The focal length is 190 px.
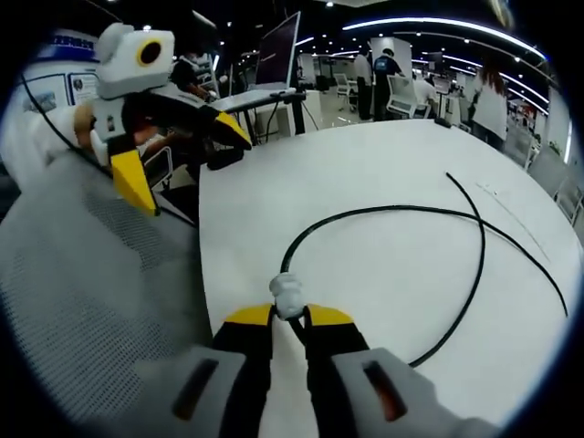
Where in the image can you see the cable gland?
[287,294]

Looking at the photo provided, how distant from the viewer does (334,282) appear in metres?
0.195

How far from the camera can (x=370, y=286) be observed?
18.5cm

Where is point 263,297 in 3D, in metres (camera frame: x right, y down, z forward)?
(-0.031, 0.083, 0.191)

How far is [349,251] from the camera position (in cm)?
22.3

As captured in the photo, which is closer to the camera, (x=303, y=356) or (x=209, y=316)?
(x=303, y=356)

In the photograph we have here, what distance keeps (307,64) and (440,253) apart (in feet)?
21.549

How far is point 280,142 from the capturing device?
1.702 feet

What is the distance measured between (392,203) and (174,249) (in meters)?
0.334

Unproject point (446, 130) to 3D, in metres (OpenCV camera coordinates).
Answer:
(0.697, -0.402, 0.587)

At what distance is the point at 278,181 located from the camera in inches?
14.20

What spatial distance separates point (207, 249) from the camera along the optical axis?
0.820 feet

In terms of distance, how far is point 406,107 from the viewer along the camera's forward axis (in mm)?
1847

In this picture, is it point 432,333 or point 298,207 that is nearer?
point 432,333

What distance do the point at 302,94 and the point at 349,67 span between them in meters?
5.529

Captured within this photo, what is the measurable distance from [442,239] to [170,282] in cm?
36.4

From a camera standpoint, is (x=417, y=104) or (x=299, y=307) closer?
(x=299, y=307)

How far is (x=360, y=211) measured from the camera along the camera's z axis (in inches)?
10.50
